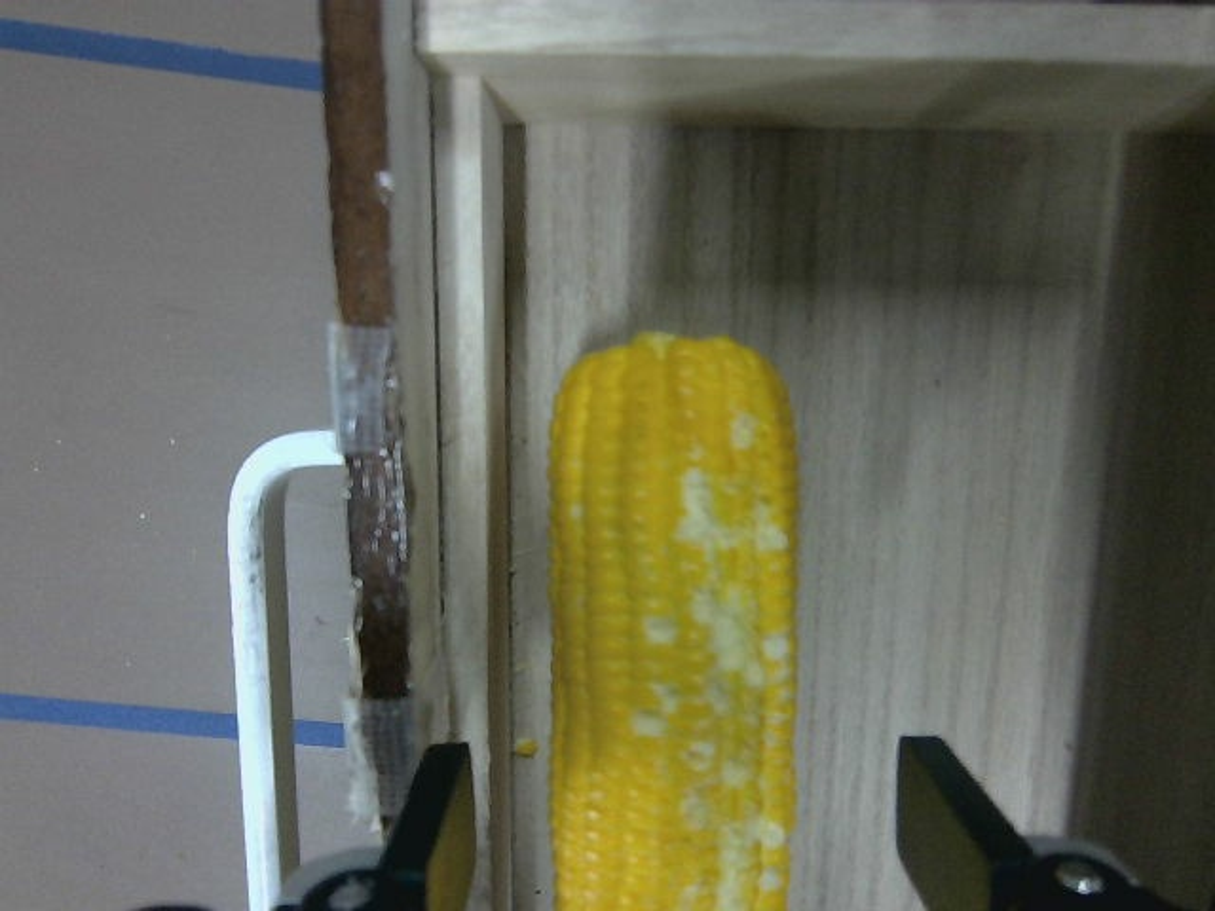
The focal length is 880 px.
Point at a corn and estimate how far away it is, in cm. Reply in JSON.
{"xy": [672, 460], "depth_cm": 17.0}
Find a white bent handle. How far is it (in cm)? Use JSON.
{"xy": [255, 507], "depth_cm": 17.8}
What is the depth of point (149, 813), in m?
0.338
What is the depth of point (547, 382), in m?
0.208
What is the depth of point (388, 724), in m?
0.146
